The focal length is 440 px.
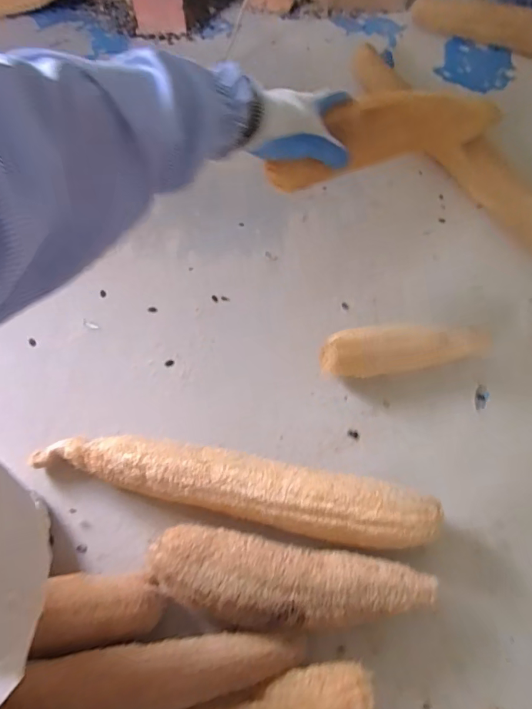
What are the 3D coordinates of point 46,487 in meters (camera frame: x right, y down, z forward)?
(-0.270, 0.164, 0.538)

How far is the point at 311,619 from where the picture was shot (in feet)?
1.389

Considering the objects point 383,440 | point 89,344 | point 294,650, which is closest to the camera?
point 294,650

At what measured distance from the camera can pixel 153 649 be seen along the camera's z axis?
40.7 cm

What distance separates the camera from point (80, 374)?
61.8 centimetres

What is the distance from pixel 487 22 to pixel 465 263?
26.70 inches

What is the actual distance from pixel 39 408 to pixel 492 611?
1.989 feet

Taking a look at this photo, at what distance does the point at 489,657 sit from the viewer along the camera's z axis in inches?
18.42

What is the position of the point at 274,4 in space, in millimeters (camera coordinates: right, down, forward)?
(19, -804, 1044)

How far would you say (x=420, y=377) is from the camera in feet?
2.037

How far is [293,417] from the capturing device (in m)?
0.592

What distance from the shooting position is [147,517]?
0.528 m

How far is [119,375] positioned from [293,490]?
0.981 ft

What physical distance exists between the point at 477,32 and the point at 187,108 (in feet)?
3.283

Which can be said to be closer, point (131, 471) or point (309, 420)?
point (131, 471)

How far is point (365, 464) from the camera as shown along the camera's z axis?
558 mm

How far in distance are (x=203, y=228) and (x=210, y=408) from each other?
1.045ft

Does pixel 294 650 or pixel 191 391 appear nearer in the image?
pixel 294 650

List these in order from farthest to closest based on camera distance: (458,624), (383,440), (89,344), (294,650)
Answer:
1. (89,344)
2. (383,440)
3. (458,624)
4. (294,650)

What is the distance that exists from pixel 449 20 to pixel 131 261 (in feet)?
3.056

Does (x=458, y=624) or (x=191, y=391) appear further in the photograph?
(x=191, y=391)

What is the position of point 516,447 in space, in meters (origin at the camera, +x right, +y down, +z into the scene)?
(0.336, 0.127, 0.587)

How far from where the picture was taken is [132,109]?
0.323 meters
